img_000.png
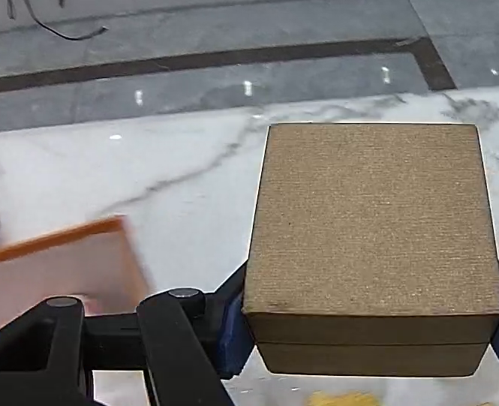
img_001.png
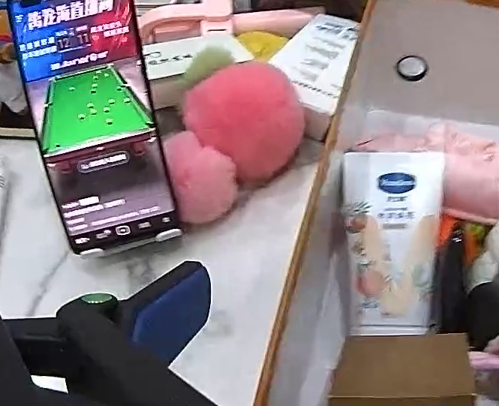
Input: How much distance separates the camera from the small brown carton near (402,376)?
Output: 21.6 centimetres
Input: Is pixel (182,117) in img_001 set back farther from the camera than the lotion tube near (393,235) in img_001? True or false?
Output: True
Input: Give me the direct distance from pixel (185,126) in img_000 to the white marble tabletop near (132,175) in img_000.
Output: 6.4 centimetres
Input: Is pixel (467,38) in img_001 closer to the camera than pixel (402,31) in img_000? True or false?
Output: True
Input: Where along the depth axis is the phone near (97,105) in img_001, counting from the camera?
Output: 31.1 centimetres
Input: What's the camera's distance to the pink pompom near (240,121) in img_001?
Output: 35.8 centimetres
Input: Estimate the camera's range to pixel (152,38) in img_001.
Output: 48.5 centimetres
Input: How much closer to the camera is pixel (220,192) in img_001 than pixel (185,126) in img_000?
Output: 11.1 centimetres
